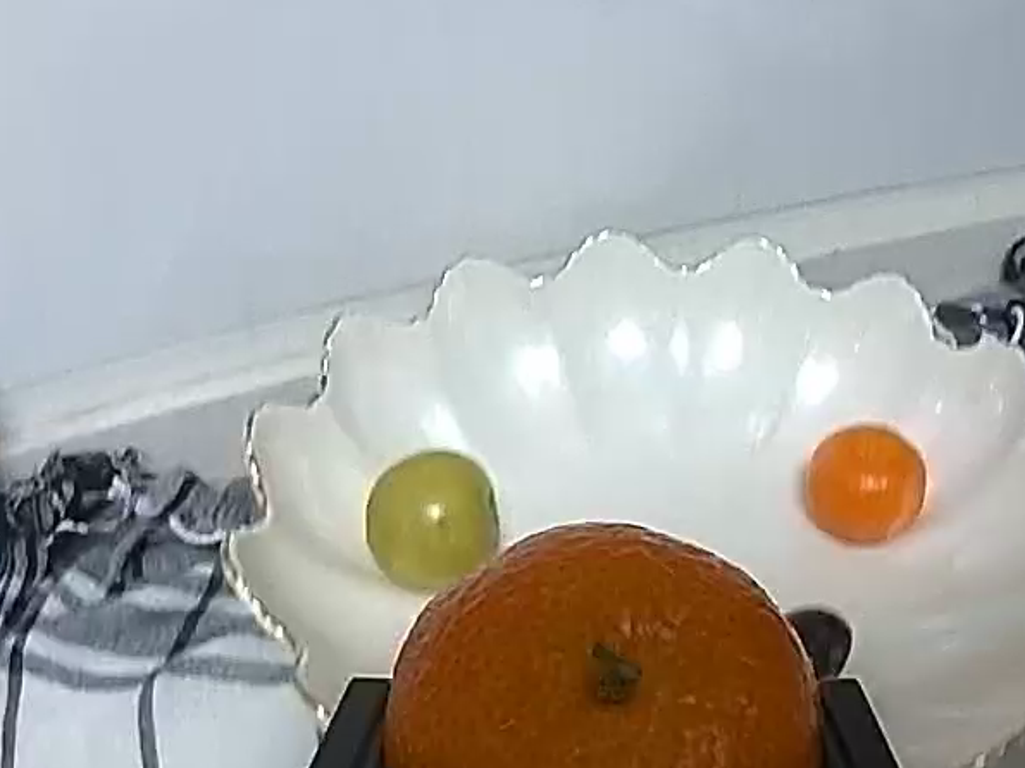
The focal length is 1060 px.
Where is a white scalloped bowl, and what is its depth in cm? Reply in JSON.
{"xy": [627, 388], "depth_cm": 44.2}
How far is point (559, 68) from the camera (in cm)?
40.9
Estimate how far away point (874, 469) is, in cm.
37.5
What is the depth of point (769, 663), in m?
0.102
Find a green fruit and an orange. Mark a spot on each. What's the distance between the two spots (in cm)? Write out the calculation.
Green fruit: at (426, 512), depth ≈ 34.9 cm
Orange: at (598, 713), depth ≈ 9.3 cm
Gap across the image ≈ 5.8 cm
Depth gap = 34.9 − 9.3 = 25.6 cm
Total distance = √(gap across the image² + depth gap²) = √(5.8² + 25.6²) = 26.2 cm
